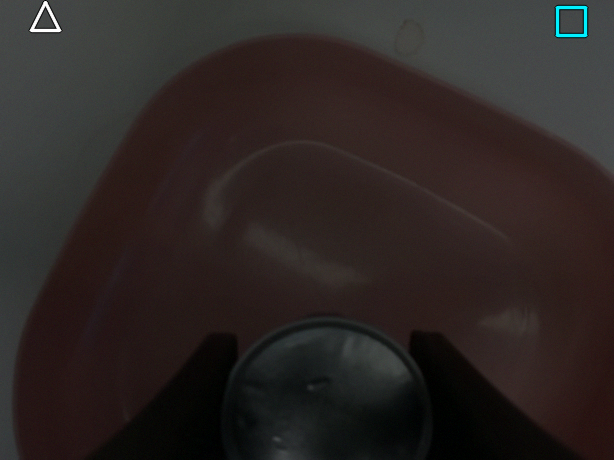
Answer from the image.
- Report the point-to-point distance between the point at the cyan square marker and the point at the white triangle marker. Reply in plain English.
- The straight-line distance between the point at the cyan square marker and the point at the white triangle marker is 14.7 cm.
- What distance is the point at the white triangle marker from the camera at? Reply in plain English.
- The point at the white triangle marker has a depth from the camera of 13.4 cm.
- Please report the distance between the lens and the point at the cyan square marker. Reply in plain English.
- The distance from the camera to the point at the cyan square marker is 13.6 cm.
